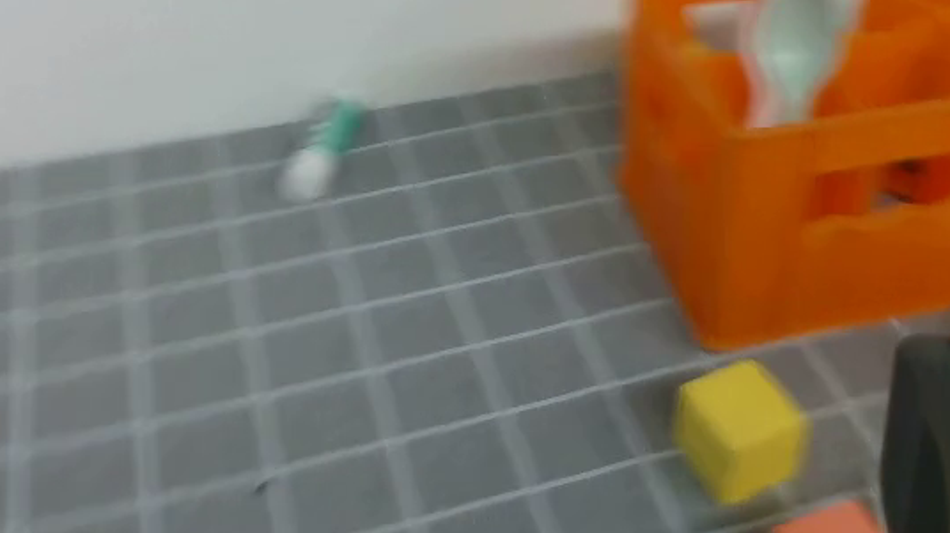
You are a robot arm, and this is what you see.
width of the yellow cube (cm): 5
